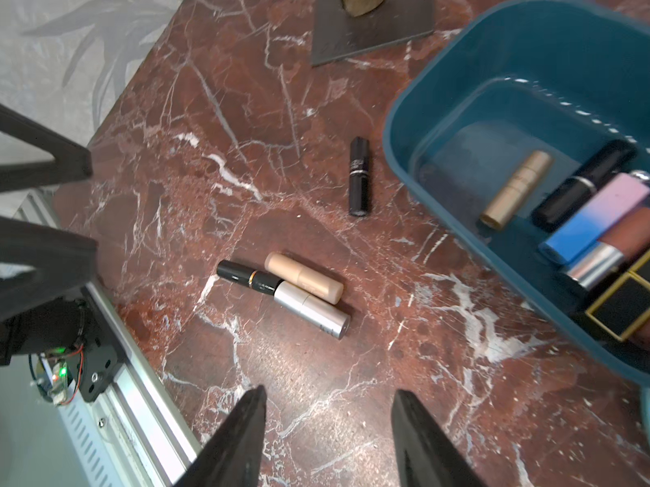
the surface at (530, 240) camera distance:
22.1 cm
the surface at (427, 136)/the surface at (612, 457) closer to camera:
The surface at (612, 457)
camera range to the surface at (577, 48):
20.5 cm
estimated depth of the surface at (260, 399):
8.8 cm
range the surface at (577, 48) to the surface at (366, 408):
31.1 cm
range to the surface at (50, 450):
34.9 cm
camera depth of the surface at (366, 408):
23.7 cm
